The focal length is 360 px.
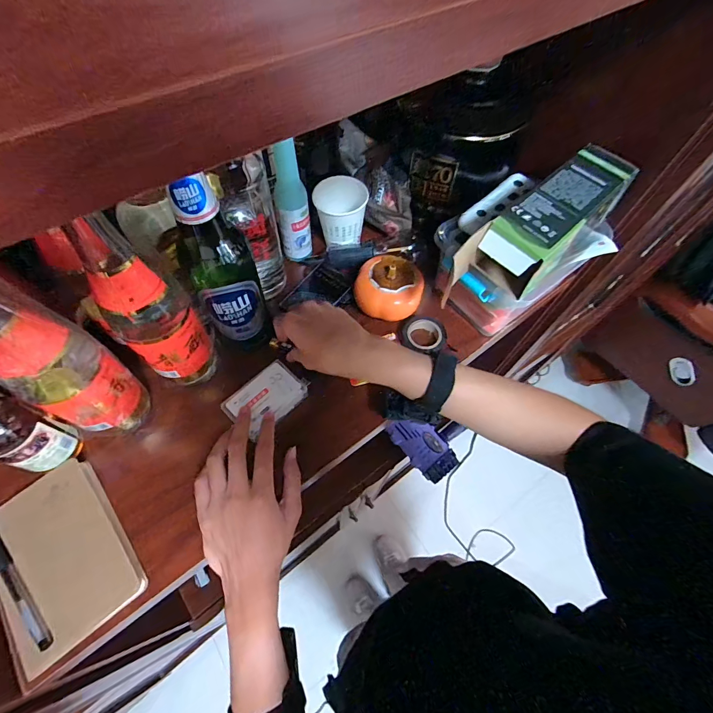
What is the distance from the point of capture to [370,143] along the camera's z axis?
1.654 feet

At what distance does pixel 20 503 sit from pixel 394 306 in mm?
450

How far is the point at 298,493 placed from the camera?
1.218 feet

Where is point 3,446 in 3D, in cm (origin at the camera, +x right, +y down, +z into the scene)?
(-31.8, 8.1, 32.1)

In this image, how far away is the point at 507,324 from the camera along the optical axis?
1.574ft

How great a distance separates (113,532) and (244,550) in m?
0.130

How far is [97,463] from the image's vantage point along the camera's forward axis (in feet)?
1.274

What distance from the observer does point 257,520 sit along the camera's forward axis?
1.088 feet

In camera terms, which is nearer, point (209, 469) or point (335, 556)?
point (209, 469)

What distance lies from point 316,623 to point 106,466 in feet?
4.390

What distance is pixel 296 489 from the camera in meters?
0.373

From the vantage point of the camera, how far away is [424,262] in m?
0.523

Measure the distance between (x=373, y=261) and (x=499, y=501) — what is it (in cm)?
106.9

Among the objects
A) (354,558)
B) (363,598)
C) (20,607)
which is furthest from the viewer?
(354,558)

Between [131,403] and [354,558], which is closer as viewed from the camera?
[131,403]

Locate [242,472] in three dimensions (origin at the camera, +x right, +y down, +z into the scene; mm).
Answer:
(-111, 113, 347)

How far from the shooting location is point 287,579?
1420mm

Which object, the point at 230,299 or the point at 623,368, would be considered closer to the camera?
the point at 230,299

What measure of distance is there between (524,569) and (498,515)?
172 mm

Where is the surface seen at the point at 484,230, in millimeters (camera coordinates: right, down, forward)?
(126, -124, 353)

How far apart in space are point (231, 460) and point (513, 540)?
1174 mm

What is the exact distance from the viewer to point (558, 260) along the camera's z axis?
0.393 m

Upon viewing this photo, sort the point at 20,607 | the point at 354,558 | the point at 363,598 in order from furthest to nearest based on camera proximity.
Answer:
the point at 354,558, the point at 363,598, the point at 20,607
